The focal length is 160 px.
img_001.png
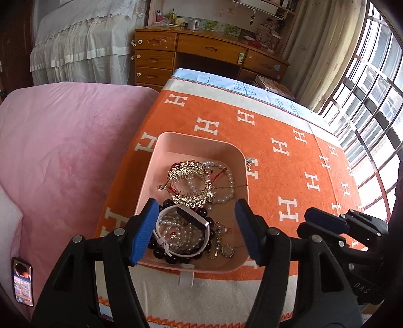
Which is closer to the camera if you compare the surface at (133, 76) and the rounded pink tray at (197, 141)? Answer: The rounded pink tray at (197, 141).
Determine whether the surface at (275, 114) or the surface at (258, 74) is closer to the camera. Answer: The surface at (275, 114).
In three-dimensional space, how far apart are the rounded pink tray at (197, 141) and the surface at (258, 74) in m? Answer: 1.070 m.
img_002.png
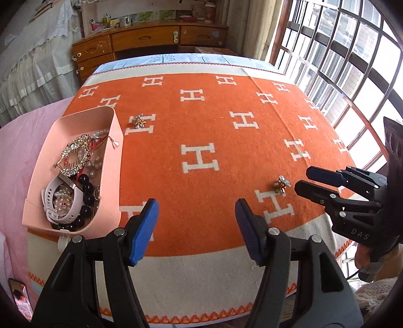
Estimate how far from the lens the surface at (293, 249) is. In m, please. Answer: 0.061 m.
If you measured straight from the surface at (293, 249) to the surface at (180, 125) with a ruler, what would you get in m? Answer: 0.218 m.
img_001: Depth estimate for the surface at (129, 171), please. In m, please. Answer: 0.225 m.
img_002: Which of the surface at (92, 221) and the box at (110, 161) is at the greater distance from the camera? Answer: The box at (110, 161).
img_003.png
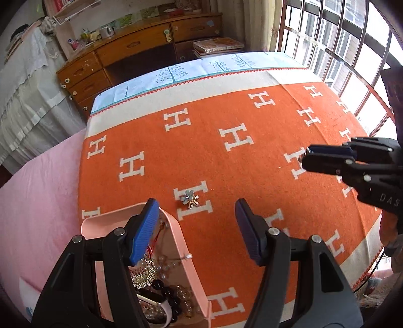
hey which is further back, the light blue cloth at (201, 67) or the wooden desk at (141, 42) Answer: The wooden desk.
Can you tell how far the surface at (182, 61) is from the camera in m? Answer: 0.930 m.
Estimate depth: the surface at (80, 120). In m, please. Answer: 1.033 m.
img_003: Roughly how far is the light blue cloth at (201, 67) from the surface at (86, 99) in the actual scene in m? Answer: 1.035 m.
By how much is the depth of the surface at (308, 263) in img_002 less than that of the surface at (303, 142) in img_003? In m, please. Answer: 0.176 m.
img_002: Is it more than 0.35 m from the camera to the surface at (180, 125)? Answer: No.
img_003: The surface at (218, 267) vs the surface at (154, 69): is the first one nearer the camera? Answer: Yes.
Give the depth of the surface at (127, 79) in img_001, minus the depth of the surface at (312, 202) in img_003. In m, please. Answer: 0.997 m.
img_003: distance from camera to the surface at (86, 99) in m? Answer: 0.896 m.
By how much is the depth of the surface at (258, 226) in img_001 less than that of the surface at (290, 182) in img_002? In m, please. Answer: 0.111 m.
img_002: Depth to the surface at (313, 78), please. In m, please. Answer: 0.532 m.
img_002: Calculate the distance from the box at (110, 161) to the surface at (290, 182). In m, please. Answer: 0.235 m.
